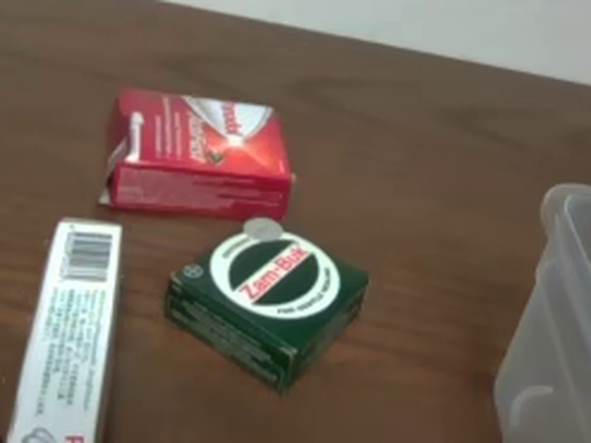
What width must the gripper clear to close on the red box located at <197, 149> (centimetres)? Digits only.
8.7
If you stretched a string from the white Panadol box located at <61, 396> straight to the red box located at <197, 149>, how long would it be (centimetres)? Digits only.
17.5
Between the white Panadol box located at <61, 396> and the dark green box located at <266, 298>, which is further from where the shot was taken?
dark green box
